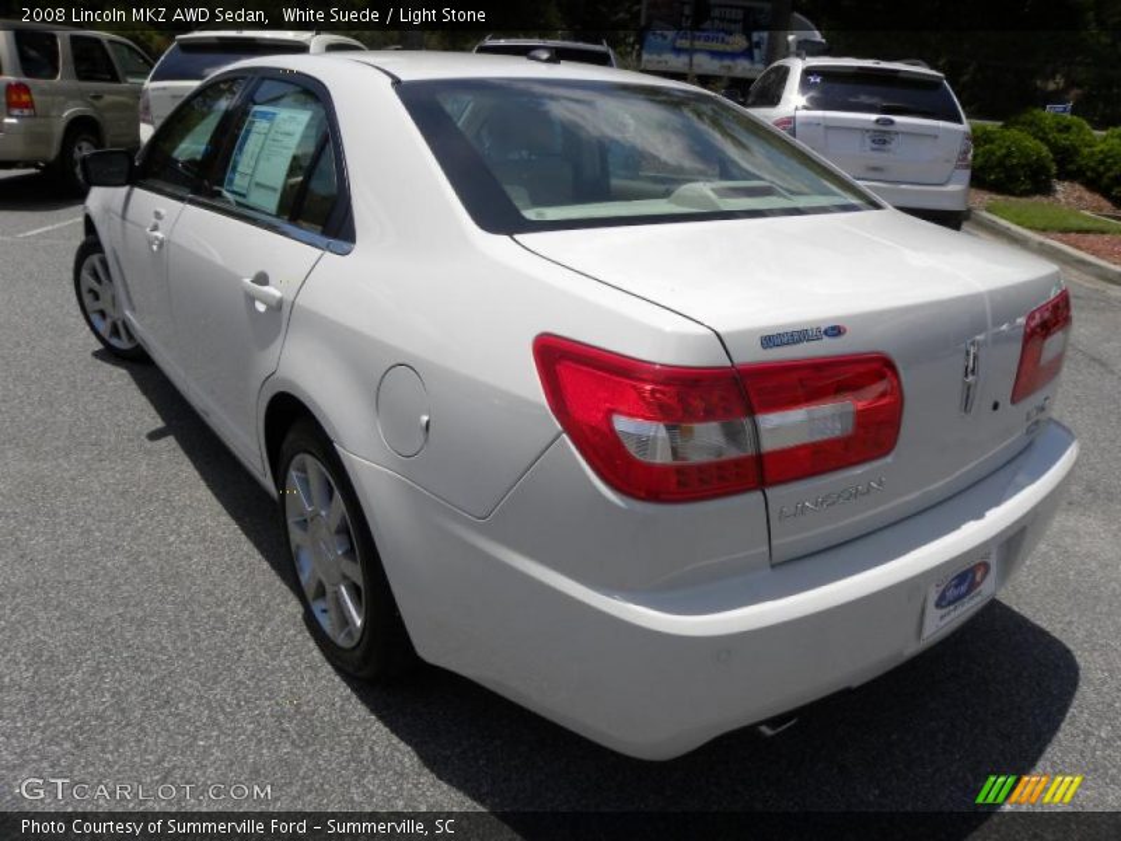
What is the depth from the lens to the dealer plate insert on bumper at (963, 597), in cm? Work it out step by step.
Edges: (995, 553), (922, 641)
True size across the view ~ 25.6 cm
Apparent size = sqrt((995 - 922)**2 + (641 - 553)**2) = 114 px
Focal length ~ 950 px
Distance from the camera = focal length * true size / apparent size = 950 * 25.6 / 114 = 213.3 cm
